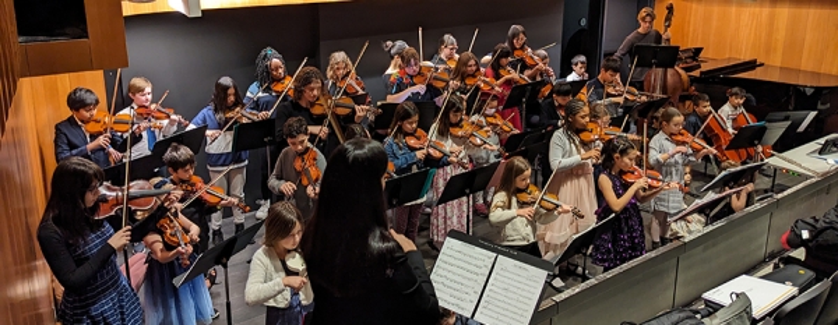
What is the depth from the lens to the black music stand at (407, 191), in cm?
466.8
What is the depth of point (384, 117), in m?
5.97
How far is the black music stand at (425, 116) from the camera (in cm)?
614.1
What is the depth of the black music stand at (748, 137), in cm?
608.2
